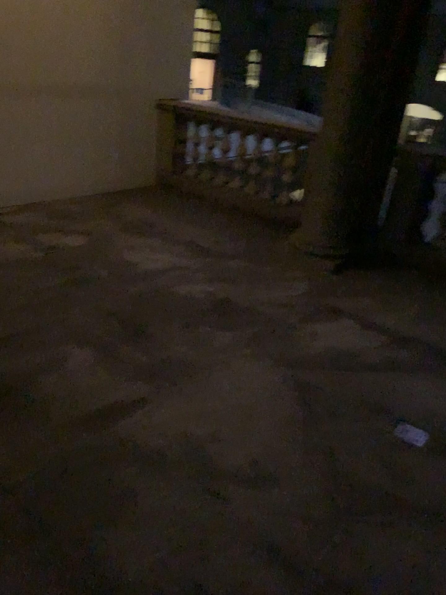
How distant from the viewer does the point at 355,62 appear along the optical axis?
12.0ft

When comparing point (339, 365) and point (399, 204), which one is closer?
point (339, 365)

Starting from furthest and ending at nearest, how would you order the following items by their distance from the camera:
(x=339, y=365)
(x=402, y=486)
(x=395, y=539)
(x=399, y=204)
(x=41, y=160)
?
(x=41, y=160) > (x=399, y=204) > (x=339, y=365) > (x=402, y=486) > (x=395, y=539)

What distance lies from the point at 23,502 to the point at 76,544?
277mm

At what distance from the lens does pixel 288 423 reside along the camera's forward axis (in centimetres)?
231

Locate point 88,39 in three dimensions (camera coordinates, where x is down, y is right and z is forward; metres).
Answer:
(-2.47, -1.31, 4.83)

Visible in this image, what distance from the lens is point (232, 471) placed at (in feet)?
6.54

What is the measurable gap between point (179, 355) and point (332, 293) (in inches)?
59.2

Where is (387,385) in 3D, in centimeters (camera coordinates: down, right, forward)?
(52, 90, 269)

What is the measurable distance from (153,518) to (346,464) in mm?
851

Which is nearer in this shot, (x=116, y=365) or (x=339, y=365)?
(x=116, y=365)

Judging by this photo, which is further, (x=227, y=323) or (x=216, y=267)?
(x=216, y=267)

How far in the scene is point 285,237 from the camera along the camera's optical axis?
15.6ft

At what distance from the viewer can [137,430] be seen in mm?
2160

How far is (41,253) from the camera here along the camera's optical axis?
12.4 ft

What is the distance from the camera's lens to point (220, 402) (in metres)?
2.40

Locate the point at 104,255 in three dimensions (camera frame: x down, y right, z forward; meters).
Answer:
(-0.28, -0.93, 3.90)

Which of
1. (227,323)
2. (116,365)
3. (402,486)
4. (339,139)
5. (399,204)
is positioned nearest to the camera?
(402,486)

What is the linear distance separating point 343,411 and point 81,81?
4.16 meters

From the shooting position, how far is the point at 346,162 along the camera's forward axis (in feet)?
12.8

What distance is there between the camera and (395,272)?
4266mm

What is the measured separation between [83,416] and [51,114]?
3571 millimetres

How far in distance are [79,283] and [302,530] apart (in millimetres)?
2255
